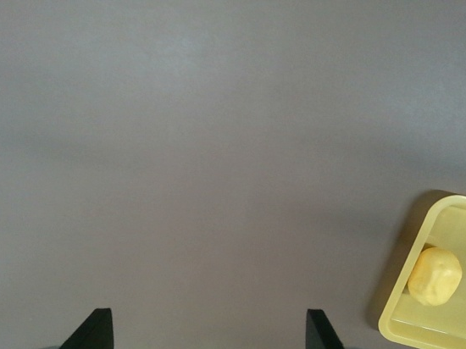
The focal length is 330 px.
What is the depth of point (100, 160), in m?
0.54
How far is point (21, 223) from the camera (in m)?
0.60
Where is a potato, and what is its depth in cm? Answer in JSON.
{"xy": [435, 275], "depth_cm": 47.1}
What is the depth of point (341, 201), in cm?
50.1
